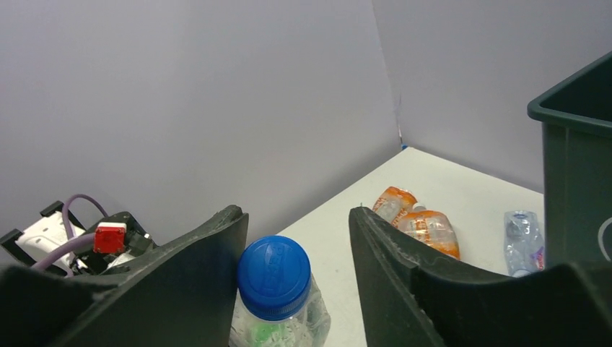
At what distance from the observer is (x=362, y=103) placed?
3.000 feet

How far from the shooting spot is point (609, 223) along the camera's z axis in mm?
354

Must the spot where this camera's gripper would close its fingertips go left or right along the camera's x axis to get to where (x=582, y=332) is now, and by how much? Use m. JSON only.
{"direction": "right", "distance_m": 0.031}

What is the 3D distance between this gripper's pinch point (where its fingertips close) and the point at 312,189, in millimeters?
783

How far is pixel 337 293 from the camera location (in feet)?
2.130

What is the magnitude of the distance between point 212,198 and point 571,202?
69.2 cm

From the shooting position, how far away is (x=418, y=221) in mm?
650

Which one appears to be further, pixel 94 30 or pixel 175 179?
pixel 175 179

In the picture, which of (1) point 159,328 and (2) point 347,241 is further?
(2) point 347,241

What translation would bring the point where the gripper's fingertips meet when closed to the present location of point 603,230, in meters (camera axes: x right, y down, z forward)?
(0.356, 0.050, 0.215)

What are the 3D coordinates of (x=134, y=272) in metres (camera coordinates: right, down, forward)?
(-0.037, 0.022, 0.069)

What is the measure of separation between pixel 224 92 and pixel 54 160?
1.182 feet

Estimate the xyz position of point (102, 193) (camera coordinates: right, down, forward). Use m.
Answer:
(-0.430, 0.043, 0.662)

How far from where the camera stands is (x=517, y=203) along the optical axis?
68.5 cm

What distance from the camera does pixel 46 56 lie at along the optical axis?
0.547 metres

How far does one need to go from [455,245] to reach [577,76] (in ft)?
1.061

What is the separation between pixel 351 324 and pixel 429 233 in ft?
0.750

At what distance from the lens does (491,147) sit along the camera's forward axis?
29.41 inches

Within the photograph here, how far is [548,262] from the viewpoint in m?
0.485

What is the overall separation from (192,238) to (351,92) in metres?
0.841

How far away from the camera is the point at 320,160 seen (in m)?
0.908

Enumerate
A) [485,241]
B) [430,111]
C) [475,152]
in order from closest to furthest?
[485,241], [475,152], [430,111]

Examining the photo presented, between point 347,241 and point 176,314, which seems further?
point 347,241

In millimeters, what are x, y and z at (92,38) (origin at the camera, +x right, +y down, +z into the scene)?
(-389, -246, 569)

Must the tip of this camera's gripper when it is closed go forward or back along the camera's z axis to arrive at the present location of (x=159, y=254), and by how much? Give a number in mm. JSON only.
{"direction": "back", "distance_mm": 63}

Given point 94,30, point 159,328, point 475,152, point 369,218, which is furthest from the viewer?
point 475,152

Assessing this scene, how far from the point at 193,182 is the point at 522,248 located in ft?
2.291
